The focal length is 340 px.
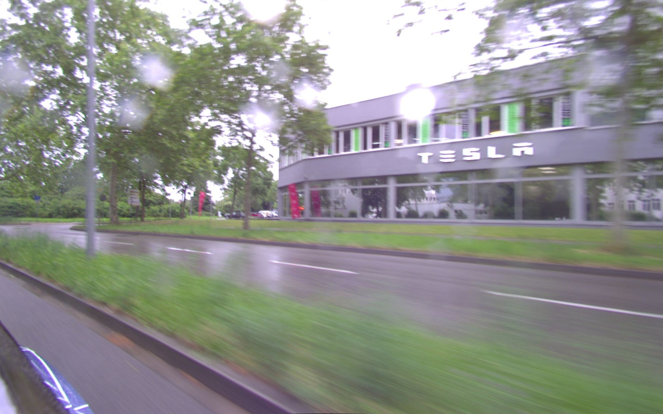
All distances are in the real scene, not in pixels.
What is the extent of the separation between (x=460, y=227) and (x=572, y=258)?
441 inches

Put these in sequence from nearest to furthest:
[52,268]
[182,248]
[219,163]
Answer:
[52,268]
[182,248]
[219,163]

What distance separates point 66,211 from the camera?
55.9 metres

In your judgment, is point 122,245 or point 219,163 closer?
point 122,245

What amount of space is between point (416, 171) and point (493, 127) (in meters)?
4.91

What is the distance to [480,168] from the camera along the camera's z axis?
1945cm

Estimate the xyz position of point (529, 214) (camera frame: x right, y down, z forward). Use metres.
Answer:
(10.76, 0.45, 18.24)

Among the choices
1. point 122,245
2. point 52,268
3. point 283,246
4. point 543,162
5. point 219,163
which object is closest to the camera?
point 52,268

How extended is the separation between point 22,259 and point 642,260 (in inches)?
573

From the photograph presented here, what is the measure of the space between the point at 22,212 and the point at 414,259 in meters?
71.4

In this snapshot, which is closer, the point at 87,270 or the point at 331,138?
the point at 87,270

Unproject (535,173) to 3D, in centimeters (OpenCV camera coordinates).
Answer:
(1101, -168, 1818)

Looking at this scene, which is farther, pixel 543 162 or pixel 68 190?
pixel 68 190

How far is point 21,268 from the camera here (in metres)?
8.20

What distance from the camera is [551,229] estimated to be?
16.1 meters

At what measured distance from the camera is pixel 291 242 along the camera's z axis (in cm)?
1405

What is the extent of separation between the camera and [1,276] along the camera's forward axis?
820cm

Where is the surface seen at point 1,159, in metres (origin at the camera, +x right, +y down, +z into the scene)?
(-34.07, -4.70, 36.16)

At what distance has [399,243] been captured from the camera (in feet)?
38.0

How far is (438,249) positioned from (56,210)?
66091 millimetres

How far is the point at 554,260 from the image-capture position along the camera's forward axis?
828cm

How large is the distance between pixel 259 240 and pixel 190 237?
5.38m

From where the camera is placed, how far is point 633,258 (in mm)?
7981
